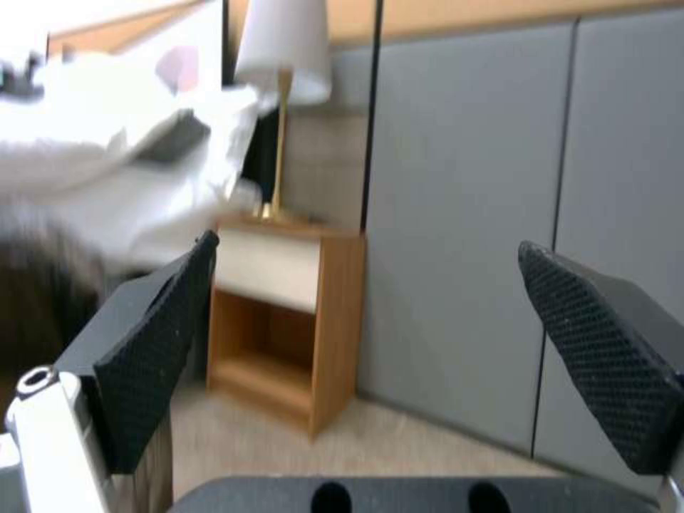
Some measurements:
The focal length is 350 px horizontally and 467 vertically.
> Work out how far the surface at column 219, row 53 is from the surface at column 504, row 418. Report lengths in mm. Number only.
1342
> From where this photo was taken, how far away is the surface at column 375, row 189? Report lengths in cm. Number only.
112
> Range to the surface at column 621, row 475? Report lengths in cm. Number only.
84
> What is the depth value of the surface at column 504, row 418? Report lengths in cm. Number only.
96
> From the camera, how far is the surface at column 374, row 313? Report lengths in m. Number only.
1.13
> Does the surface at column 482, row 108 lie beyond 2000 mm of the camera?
No.
